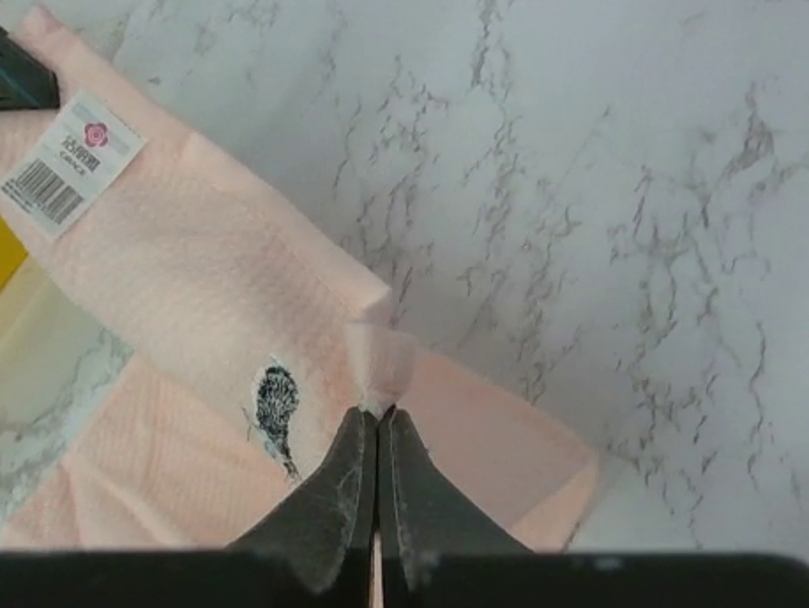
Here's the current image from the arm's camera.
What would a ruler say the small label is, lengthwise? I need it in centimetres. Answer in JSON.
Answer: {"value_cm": 4.6}
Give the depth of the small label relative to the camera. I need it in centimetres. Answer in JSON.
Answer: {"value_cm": 24.4}
